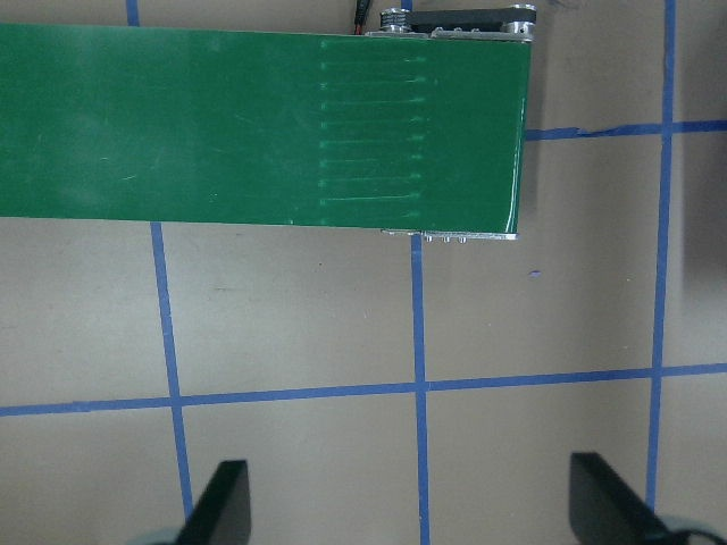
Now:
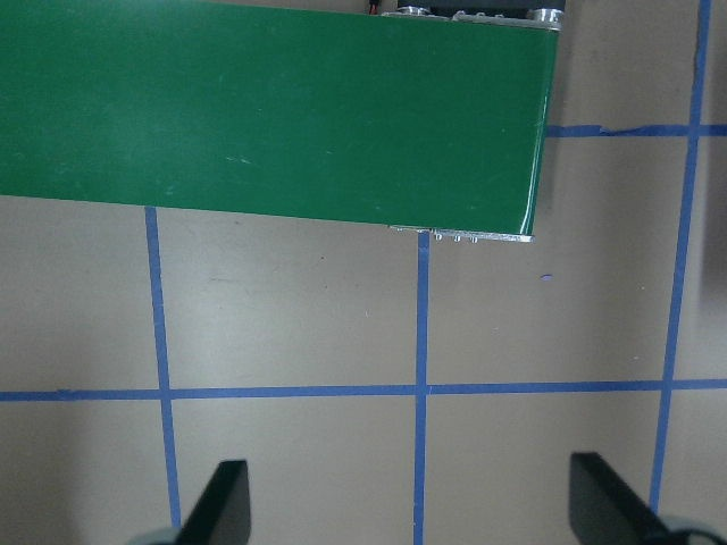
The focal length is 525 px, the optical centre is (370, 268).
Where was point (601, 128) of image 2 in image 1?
[579, 130]
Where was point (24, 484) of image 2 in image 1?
[43, 495]
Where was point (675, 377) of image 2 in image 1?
[664, 364]
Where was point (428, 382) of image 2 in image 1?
[427, 379]
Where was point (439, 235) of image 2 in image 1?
[429, 237]
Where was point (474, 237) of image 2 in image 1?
[462, 238]
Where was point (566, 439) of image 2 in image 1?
[562, 429]
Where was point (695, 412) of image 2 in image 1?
[686, 398]
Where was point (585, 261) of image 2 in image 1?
[571, 257]
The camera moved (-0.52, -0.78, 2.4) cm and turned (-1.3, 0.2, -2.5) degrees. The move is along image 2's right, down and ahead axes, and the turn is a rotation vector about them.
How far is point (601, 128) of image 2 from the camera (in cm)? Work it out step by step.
In image 1: (579, 130)
Lens distortion: small
Without the rotation = (579, 130) rotated by (1.3, -0.2, 2.5) degrees = (584, 127)
Disparity in x = 584 − 601 = -17 px
Pixels from centre = 584 − 370 = 214 px
Depth = (focal length × move right − pixels from centre × move ahead) ÷ disparity = (525 × (-0.52) − 214 × 2.4) ÷ (-17) = (-273 − 513.6) ÷ (-17) = -786.6 ÷ (-17) = 46.3 cm
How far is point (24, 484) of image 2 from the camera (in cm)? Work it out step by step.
In image 1: (43, 495)
Lens distortion: small
Without the rotation = (43, 495) rotated by (1.3, -0.2, 2.5) degrees = (34, 467)
Disparity in y = 467 − 484 = -17 px
Pixels from centre = 467 − 268 = 199 px
Depth = (focal length × move down − pixels from centre × move ahead) ÷ disparity = (525 × (-0.78) − 199 × 2.4) ÷ (-17) = (-409.5 − 477.6) ÷ (-17) = -887.1 ÷ (-17) = 52.2 cm
